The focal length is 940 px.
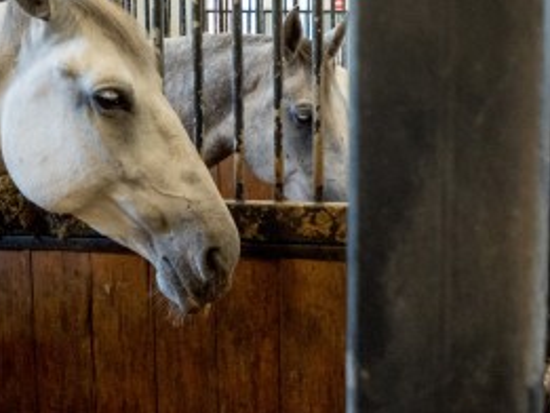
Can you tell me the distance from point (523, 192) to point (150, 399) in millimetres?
1853

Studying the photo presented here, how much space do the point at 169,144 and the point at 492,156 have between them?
1.23 m

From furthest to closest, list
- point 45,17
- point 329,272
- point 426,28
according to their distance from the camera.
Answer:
point 329,272, point 45,17, point 426,28

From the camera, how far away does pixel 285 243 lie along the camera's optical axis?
6.99 ft

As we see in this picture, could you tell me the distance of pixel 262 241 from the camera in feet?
7.02

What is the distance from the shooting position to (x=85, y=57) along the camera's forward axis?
5.57 feet

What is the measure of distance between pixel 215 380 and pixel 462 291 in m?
1.73

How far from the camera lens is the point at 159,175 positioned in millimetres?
1725

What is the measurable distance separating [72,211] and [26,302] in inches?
25.1

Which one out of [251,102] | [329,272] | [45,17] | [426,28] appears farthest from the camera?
[251,102]

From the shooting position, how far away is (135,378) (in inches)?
90.1

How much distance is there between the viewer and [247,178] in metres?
4.28

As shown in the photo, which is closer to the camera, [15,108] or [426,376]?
[426,376]

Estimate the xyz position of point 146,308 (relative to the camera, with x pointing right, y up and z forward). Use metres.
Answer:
(-0.29, -0.24, 2.26)

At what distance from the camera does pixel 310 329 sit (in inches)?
84.6

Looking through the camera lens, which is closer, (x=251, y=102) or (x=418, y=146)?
(x=418, y=146)

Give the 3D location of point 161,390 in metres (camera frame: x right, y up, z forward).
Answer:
(-0.26, -0.43, 2.27)

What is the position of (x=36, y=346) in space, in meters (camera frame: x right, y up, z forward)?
(-0.55, -0.33, 2.36)

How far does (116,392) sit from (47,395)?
6.9 inches

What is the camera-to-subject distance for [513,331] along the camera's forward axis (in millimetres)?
552

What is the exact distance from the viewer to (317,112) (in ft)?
6.85

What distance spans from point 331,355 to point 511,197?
1.63 m

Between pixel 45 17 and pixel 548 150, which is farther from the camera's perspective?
pixel 45 17
